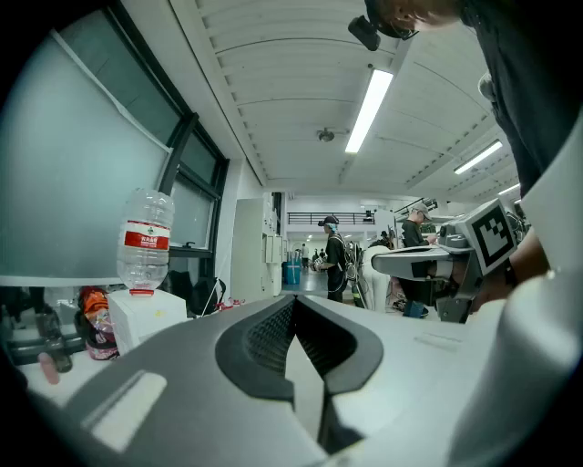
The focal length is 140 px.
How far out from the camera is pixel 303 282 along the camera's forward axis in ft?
12.15

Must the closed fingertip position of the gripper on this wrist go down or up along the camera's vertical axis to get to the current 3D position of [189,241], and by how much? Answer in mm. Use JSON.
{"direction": "down", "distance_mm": 72}

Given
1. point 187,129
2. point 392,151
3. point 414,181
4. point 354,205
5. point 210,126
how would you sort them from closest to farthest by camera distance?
point 187,129 < point 210,126 < point 392,151 < point 414,181 < point 354,205

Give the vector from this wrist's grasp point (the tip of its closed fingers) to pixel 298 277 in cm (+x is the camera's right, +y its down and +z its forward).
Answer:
(14.2, 122.2, 347.6)

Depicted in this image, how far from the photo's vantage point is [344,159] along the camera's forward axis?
2.41 m

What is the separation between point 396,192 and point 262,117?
3394 mm

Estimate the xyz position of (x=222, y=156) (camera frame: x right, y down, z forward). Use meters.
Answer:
(-1.101, -1.163, 1.880)

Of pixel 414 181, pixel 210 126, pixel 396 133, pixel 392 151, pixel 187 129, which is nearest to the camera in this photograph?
pixel 187 129

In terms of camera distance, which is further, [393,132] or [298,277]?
[298,277]

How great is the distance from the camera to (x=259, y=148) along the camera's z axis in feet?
7.03

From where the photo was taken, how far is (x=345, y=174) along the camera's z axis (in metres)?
2.74

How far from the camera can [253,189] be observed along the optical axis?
8.331 ft

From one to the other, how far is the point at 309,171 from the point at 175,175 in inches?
98.48

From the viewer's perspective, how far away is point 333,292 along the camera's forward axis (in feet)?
5.04

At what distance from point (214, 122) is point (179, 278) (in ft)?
6.25

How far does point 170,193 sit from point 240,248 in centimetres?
102.2

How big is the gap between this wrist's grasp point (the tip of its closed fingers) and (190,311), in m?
1.71

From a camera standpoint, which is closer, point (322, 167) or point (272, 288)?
point (272, 288)

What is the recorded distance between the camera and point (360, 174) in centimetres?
275.5

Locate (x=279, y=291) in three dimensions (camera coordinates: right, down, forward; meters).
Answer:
(-0.280, 1.263, 2.698)

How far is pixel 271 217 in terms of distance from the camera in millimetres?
2244

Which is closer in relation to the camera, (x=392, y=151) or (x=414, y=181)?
(x=392, y=151)

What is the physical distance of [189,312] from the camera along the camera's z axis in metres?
1.12

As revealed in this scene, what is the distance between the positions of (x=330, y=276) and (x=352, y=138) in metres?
1.77

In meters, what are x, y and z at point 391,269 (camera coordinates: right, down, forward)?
(0.130, 0.052, 0.156)

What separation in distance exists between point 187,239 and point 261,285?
105.1 cm

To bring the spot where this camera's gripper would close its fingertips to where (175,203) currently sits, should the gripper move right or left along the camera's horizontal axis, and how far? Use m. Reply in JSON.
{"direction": "left", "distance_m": 1.199}
